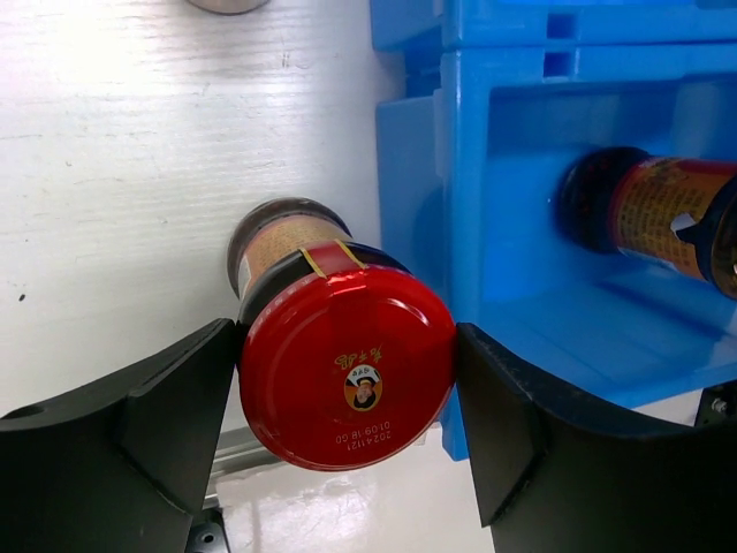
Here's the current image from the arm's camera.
### Guess how far the spot at pixel <627, 99> is from the lens.
It's about 28 centimeters away.

### Which of these two is further from the camera: the spot at pixel <546, 521>, the spot at pixel <475, 281>?
The farther one is the spot at pixel <475, 281>.

### which is deeper the spot at pixel <489, 236> or the spot at pixel <71, 91>
That would be the spot at pixel <489, 236>.

### Hey, which is nearer the camera, the spot at pixel <574, 406> or the spot at pixel <416, 265>?
The spot at pixel <574, 406>, by the look of it.

### Can you measure the spot at pixel <489, 236> to the spot at pixel <546, 521>?
It comes to 22 centimeters.

